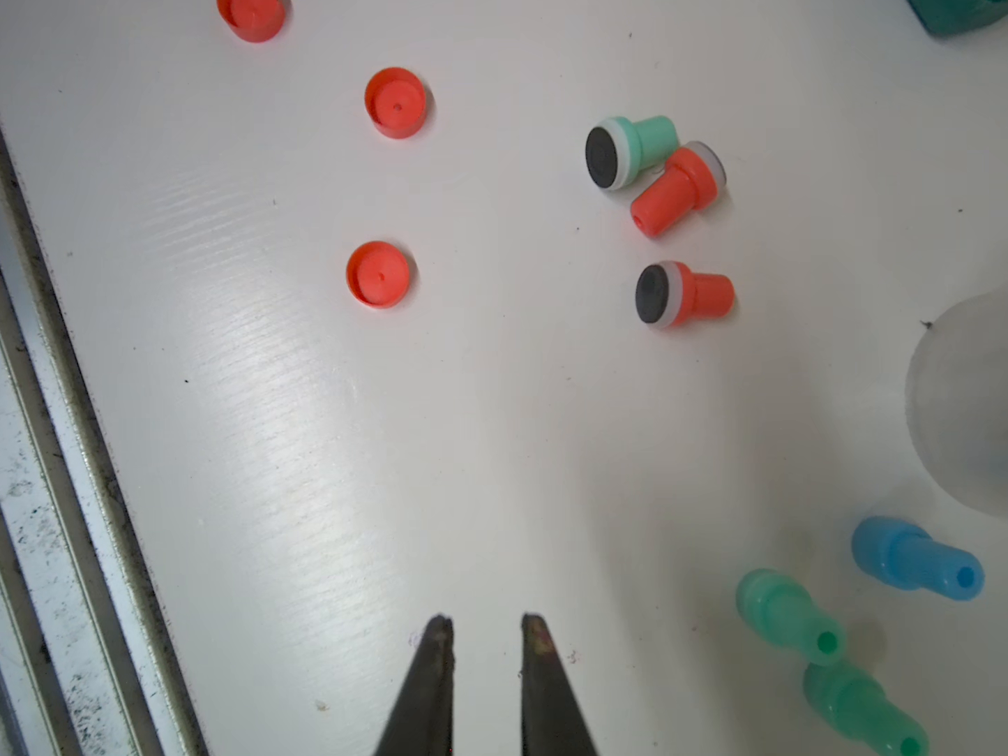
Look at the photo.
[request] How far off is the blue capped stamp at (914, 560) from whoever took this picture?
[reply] 18.6 cm
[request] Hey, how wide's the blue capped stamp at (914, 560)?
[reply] 2.4 cm
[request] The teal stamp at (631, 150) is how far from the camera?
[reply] 19.3 cm
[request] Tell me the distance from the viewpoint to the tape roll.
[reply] 18.0 cm
